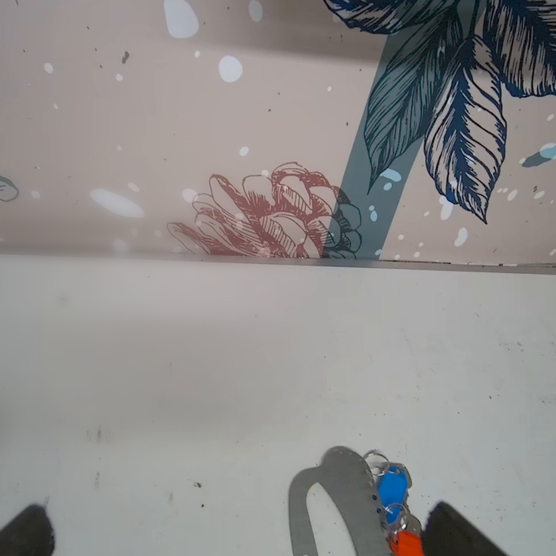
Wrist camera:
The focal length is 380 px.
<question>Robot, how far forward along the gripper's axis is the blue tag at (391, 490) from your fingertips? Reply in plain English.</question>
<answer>The blue tag at (391, 490) is 0.171 metres ahead.</answer>
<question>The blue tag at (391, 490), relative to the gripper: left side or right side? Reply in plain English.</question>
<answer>Looks like right.</answer>
